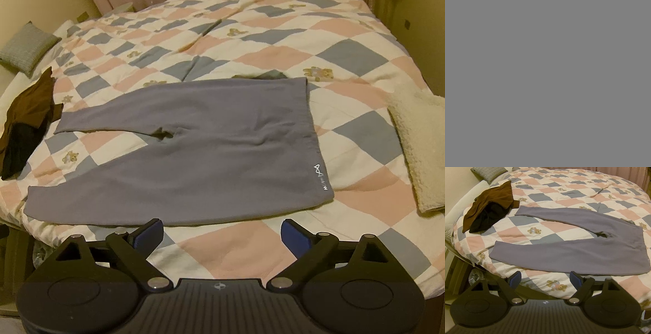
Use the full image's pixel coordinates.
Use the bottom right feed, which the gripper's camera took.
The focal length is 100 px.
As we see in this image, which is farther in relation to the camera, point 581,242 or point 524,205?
point 524,205

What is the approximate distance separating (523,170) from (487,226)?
958mm

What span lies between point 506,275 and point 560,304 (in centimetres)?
41.7

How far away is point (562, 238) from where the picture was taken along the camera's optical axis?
0.45 metres

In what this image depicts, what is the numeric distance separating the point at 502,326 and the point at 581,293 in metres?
0.06

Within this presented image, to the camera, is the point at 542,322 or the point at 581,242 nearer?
the point at 542,322

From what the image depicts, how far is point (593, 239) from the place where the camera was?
16.08 inches

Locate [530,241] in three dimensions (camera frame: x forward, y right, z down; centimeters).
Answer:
(47.9, -8.4, -4.4)

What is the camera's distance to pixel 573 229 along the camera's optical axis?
1.513 feet

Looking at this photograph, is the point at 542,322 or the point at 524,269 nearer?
the point at 542,322

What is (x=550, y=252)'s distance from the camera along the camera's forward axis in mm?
416

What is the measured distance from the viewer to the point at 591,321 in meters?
0.04

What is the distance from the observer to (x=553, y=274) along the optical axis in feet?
1.19

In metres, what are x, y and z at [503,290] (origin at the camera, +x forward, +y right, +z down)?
(0.071, -0.037, 0.034)

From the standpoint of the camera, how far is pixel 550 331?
0.118 feet

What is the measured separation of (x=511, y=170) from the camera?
975 millimetres

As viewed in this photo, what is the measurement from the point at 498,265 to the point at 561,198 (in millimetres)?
603
